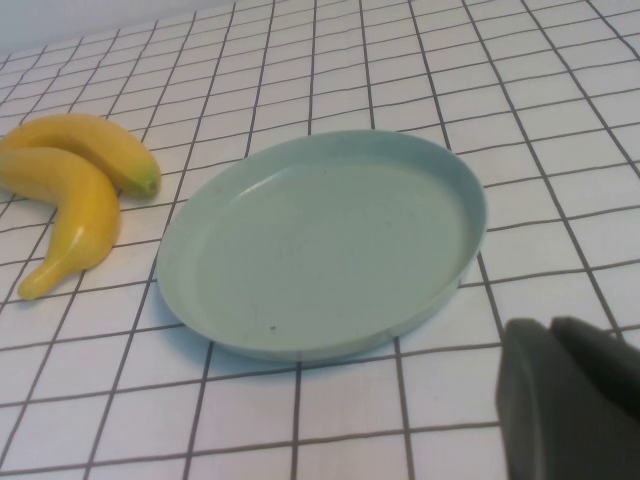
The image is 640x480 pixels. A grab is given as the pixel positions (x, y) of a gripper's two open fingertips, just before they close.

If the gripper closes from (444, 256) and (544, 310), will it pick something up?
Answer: No

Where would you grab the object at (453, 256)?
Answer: [[407, 262], [503, 314]]

